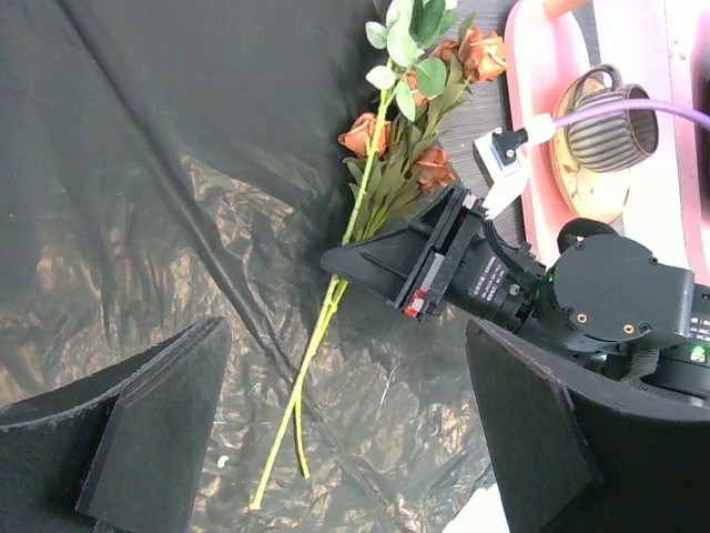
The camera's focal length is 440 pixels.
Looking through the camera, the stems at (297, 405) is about 36 cm away.
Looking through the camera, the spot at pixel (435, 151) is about 40 cm away.
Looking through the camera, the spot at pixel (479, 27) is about 52 cm away.
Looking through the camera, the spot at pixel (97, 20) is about 29 cm away.
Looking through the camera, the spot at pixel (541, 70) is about 55 cm away.
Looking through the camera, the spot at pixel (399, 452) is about 43 cm away.
